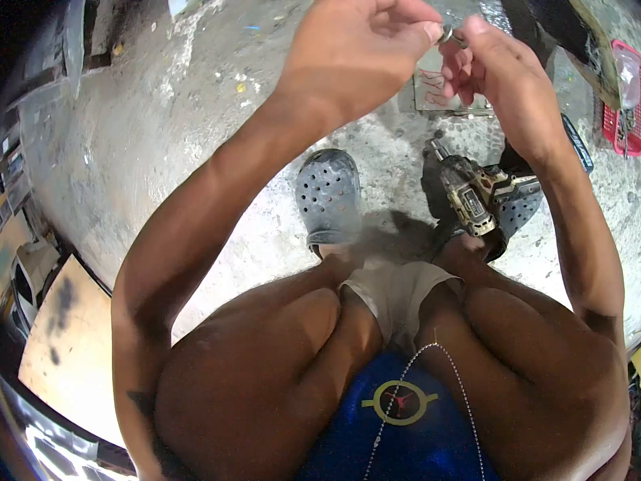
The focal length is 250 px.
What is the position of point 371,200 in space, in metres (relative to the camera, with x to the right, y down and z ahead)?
(0.094, -0.076, 0.449)

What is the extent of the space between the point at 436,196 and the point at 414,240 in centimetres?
11.0

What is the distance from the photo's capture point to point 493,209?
290 millimetres

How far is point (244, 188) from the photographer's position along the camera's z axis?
5.92 inches

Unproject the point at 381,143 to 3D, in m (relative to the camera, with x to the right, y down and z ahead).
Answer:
(0.095, -0.160, 0.372)

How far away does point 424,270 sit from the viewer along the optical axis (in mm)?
333

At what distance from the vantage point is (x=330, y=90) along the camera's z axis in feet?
0.36

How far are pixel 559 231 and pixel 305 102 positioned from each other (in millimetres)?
264

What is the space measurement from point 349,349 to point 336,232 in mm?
222

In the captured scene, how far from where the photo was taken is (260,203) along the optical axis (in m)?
0.51

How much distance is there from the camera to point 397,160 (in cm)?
38.6

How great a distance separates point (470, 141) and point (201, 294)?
950 mm

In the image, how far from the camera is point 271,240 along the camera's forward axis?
1.883 ft

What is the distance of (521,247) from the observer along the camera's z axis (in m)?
0.41

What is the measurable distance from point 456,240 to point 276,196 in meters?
0.36

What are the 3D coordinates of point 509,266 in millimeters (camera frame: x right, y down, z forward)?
(451, 58, 461)

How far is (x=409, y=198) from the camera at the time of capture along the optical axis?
0.43 metres

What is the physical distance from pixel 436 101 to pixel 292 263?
48.3cm
